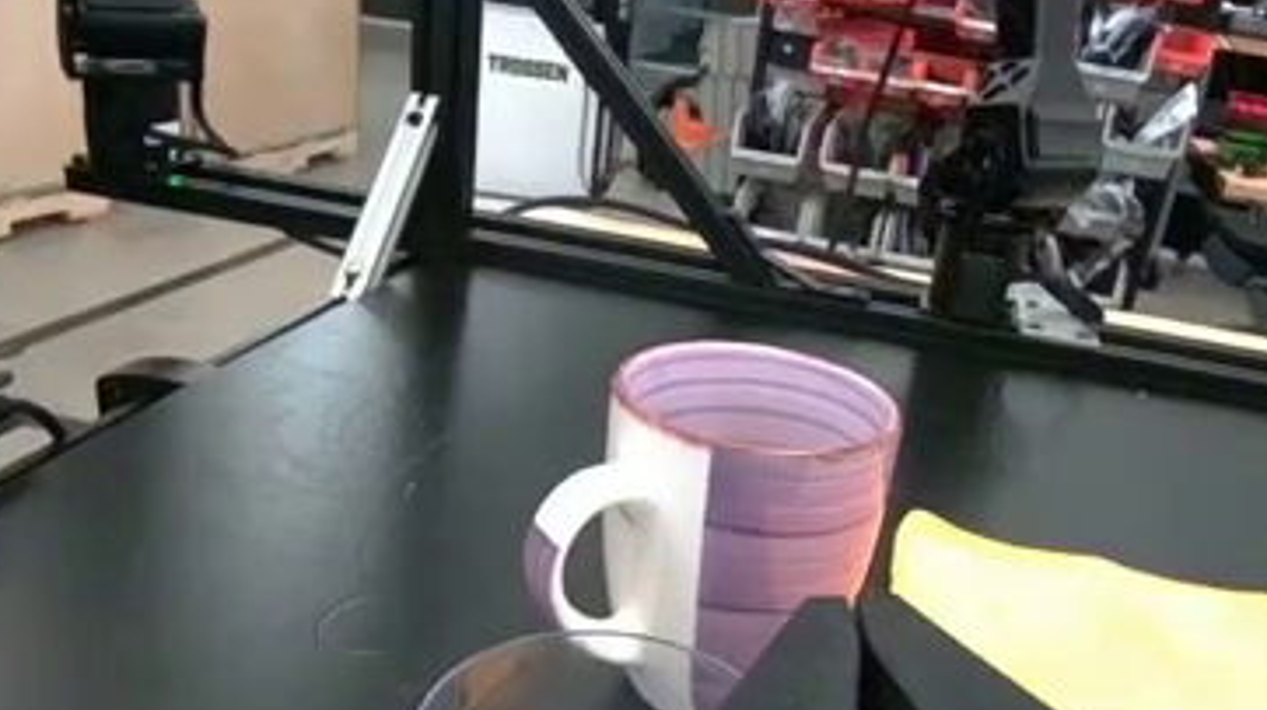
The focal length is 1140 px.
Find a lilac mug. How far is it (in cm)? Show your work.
Position in the image: (736, 487)
Opposite edges: (586, 469), (876, 536)
Size in pixels = √((876 - 586)² + (536 - 469)²) = 298 px
Real size ≈ 8.7 cm
Depth = focal length · real size / size in pixels = 1140 · 8.7 / 298 = 33.3 cm
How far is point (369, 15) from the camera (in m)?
4.000
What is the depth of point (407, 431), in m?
0.515
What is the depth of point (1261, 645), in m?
0.431
